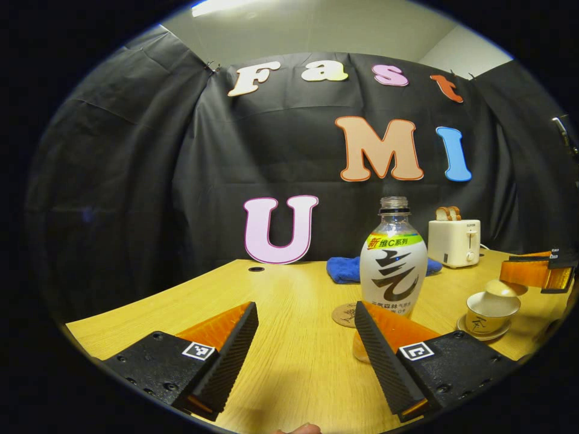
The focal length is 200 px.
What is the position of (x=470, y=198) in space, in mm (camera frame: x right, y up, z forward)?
(801, 105, 573)

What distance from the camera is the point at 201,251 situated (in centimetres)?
72.8

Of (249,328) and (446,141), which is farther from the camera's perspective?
(446,141)

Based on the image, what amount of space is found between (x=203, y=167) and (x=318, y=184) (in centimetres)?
48.3

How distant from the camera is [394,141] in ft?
2.149

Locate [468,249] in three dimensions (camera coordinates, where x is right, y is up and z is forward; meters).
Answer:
(0.510, -0.106, 0.367)

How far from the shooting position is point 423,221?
2.114 ft

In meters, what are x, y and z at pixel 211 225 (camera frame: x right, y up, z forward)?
(-0.316, -0.039, 0.741)

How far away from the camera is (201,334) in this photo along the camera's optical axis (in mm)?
85

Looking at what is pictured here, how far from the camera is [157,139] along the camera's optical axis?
1.994 feet

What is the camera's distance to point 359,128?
26.52 inches

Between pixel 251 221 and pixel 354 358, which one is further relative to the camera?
pixel 251 221

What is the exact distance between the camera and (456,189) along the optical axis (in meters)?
0.606

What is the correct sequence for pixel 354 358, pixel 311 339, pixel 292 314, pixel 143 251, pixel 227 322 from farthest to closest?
pixel 143 251, pixel 292 314, pixel 311 339, pixel 354 358, pixel 227 322

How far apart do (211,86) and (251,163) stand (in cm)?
60.8

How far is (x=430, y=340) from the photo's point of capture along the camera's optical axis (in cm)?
5.5

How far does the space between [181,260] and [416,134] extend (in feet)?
3.936

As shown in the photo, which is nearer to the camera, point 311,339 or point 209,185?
point 311,339

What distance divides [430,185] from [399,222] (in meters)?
0.711

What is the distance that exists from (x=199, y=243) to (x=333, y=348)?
690mm

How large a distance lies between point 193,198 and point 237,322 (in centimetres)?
73.3

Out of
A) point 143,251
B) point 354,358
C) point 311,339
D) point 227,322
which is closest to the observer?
point 227,322

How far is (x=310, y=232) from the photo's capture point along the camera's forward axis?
2.268 ft
